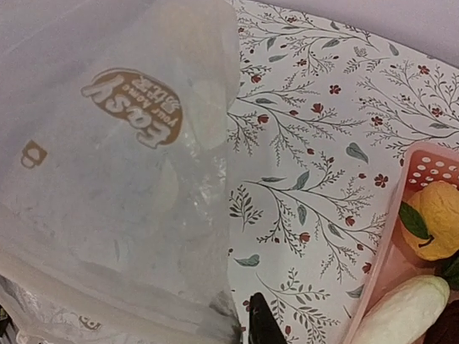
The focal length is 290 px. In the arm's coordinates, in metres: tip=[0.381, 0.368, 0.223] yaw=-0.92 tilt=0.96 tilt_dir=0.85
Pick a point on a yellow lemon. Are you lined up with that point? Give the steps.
Yellow lemon: pixel (444, 208)
Going straight down, the gripper lands at: (292, 298)
Offset right in the image ≈ 0.148 m
Offset up in the image ≈ 0.054 m
Image right, in the arm's axes = (cos(yaw), sin(yaw)) = (cos(-0.92), sin(-0.92)) = (0.606, -0.796)
Image up, in the arm's axes = (-sin(yaw), cos(yaw)) = (0.796, 0.606)
Move = offset right × image right + offset up × image up = 0.148 × (0.606, -0.796) + 0.054 × (0.796, 0.606) = (0.133, -0.085) m
Goal = tip + move = (0.381, 0.368) + (0.133, -0.085) = (0.514, 0.283) m
Distance to move = √(0.133² + (-0.085)²) = 0.158 m
Lined up (within 0.02 m)? 0.158 ≥ 0.02, so no
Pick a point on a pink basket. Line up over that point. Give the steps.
Pink basket: pixel (430, 162)
Going straight down, the gripper lands at: (292, 298)
Offset right in the image ≈ 0.150 m
Offset up in the image ≈ 0.101 m
Image right, in the arm's axes = (cos(yaw), sin(yaw)) = (cos(-0.92), sin(-0.92)) = (0.606, -0.796)
Image up, in the arm's axes = (-sin(yaw), cos(yaw)) = (0.796, 0.606)
Move = offset right × image right + offset up × image up = 0.150 × (0.606, -0.796) + 0.101 × (0.796, 0.606) = (0.171, -0.058) m
Goal = tip + move = (0.381, 0.368) + (0.171, -0.058) = (0.552, 0.310) m
Distance to move = √(0.171² + (-0.058)²) = 0.181 m
Lined up to begin with (within 0.02 m)? 0.181 ≥ 0.02, so no
